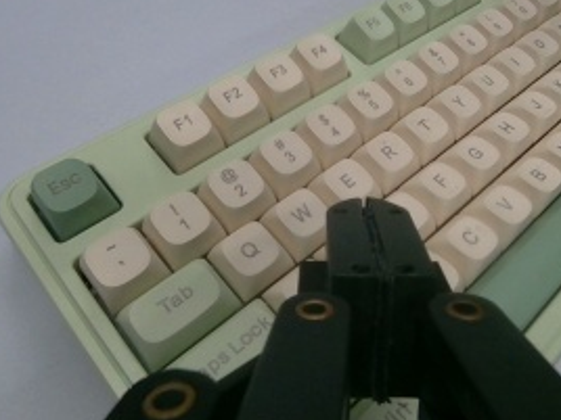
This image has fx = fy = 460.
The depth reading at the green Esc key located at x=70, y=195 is 128 mm.
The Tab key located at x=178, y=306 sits 117 mm from the camera.
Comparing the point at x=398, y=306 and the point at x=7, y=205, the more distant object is the point at x=7, y=205.
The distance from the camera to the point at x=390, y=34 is 173 mm.
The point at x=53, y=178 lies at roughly 130 mm from the camera.
